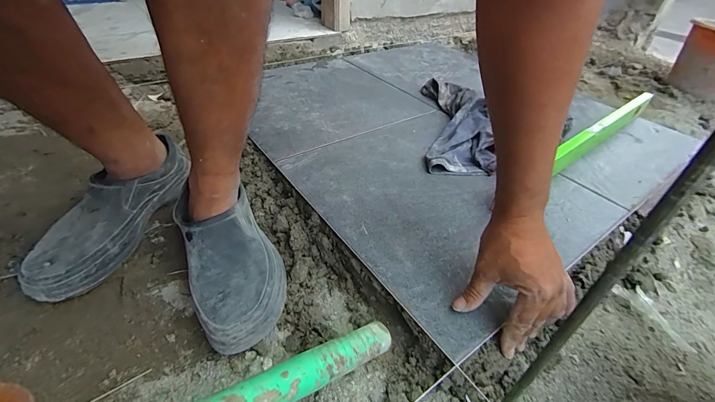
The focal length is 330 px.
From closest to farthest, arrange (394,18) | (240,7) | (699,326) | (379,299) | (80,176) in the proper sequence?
1. (240,7)
2. (379,299)
3. (699,326)
4. (80,176)
5. (394,18)

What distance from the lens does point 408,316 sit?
1.169ft

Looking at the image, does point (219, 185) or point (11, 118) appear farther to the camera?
point (11, 118)

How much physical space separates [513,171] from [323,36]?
0.898 metres

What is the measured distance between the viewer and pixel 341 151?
58.2cm

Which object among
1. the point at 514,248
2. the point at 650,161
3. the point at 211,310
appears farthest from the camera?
the point at 650,161

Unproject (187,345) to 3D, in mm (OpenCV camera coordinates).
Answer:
(-195, 167, 379)

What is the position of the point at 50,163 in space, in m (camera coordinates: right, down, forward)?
(-0.537, -0.065, 0.577)

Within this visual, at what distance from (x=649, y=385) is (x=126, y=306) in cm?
60.9

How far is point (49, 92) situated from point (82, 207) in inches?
6.31

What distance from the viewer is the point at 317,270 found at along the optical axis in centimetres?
44.3

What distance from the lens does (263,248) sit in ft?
1.376

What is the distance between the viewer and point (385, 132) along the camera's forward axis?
25.31 inches

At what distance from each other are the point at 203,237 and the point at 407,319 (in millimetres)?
249

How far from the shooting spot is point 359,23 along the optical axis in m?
1.049

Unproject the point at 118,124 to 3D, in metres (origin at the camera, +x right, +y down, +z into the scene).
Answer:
(-0.296, -0.095, 0.409)

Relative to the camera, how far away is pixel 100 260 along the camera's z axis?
1.368 ft

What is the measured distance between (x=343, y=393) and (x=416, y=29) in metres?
1.224

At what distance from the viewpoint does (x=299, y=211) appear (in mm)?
511

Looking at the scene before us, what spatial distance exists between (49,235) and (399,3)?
1100 millimetres

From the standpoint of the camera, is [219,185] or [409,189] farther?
[409,189]

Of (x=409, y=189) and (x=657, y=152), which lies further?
(x=657, y=152)

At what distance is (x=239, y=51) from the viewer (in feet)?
1.003
